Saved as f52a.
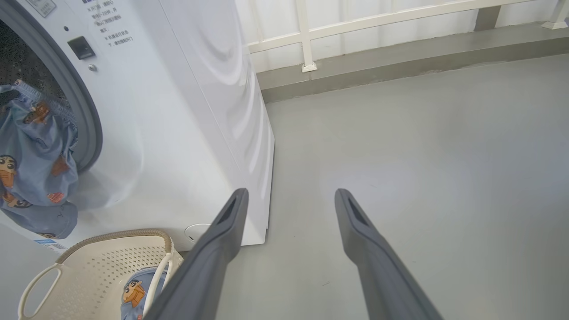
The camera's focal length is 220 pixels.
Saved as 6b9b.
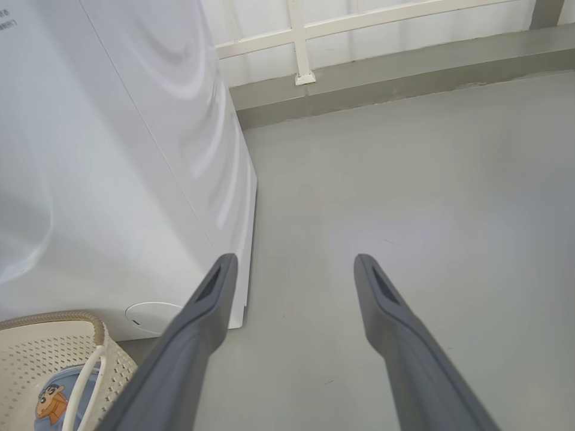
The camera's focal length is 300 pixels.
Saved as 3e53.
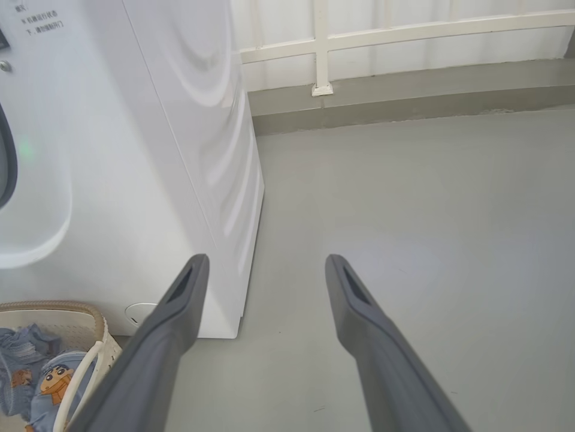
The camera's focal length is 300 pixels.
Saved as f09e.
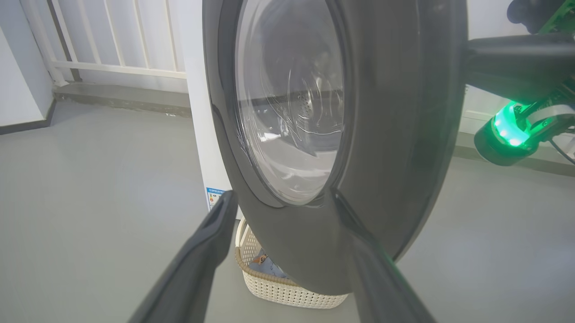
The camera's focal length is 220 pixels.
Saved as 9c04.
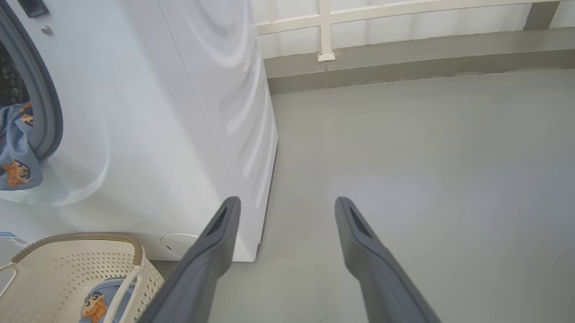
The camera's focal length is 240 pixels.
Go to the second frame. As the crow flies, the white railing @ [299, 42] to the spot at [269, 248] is 67.4 centimetres.
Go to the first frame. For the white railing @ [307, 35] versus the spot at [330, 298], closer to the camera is the spot at [330, 298].
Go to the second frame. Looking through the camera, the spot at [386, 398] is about 36.6 centimetres away.
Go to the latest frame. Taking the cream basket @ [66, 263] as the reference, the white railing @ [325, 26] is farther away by 44.3 centimetres.
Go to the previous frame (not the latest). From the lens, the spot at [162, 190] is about 78.9 centimetres away.
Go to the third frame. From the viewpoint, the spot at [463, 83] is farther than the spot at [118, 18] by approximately 73.1 centimetres.
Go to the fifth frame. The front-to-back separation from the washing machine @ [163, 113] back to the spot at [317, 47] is 78.0 centimetres.
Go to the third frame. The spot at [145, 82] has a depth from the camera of 22.6 centimetres.
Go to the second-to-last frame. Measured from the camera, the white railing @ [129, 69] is 131.2 centimetres away.
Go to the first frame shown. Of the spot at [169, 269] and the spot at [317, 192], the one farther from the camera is the spot at [317, 192].
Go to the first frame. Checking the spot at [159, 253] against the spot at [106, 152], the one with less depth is the spot at [106, 152].
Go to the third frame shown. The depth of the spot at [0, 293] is 39.8 centimetres.
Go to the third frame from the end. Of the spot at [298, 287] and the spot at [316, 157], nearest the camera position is the spot at [298, 287].
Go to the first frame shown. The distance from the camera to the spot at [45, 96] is 30.6 centimetres.
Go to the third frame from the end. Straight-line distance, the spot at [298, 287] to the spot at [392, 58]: 91.6 centimetres.
